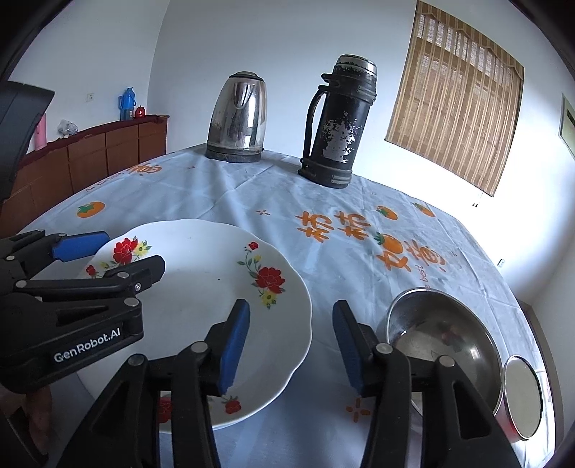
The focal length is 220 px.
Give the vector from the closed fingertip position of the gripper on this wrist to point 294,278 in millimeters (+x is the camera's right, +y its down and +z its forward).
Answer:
(3, -14, 37)

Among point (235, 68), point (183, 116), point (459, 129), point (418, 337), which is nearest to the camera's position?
point (418, 337)

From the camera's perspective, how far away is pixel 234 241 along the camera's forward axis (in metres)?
0.194

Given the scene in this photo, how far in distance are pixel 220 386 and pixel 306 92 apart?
6.146 feet

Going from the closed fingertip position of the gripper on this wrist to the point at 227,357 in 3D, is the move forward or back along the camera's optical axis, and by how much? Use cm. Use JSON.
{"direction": "back", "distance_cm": 5.4}

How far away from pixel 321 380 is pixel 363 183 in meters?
0.591

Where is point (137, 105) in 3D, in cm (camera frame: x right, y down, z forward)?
(-171.2, -160.3, 165.4)

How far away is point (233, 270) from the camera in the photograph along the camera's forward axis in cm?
18.5

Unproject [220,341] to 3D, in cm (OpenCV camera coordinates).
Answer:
(-2.8, 3.8, 8.1)

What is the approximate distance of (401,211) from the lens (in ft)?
1.628

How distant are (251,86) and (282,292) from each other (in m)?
0.512

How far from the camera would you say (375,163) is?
5.260ft

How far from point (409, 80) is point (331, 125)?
4.998 ft

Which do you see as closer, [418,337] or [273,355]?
[273,355]

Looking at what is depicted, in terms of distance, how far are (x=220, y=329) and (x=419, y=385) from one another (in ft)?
0.280

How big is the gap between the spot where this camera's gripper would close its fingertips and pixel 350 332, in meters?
0.049

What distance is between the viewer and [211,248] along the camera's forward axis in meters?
0.191

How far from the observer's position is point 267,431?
10.5 centimetres

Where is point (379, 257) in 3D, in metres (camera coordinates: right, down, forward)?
(0.129, 0.014, 0.299)

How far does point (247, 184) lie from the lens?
412mm

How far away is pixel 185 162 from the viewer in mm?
465

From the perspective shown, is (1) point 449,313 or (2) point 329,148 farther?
(2) point 329,148

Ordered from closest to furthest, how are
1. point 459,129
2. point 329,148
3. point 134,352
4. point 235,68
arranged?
point 134,352 → point 329,148 → point 459,129 → point 235,68

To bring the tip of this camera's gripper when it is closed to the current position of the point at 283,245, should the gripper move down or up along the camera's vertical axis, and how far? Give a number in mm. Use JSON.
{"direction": "up", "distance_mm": 40}

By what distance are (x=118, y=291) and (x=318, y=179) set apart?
48.0 centimetres

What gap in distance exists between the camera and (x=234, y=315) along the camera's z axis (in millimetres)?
101

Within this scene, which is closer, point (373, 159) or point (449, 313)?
point (449, 313)
